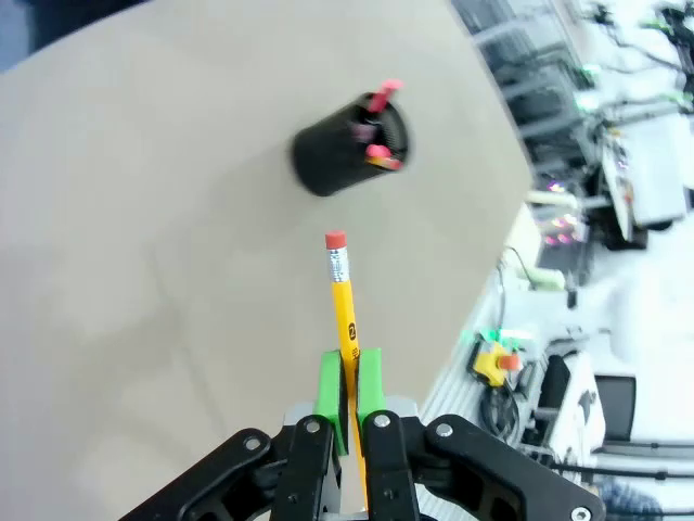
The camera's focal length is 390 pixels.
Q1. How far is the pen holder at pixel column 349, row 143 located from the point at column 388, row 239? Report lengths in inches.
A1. 7.0 inches.

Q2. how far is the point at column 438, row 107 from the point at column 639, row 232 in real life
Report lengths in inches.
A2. 114.7 inches.

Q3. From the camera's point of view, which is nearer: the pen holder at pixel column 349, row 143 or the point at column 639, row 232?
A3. The pen holder at pixel column 349, row 143.

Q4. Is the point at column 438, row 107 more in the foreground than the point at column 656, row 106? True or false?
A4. True.

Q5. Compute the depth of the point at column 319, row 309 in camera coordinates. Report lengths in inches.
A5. 16.4 inches.

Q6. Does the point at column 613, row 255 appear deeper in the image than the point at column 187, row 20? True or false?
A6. True.

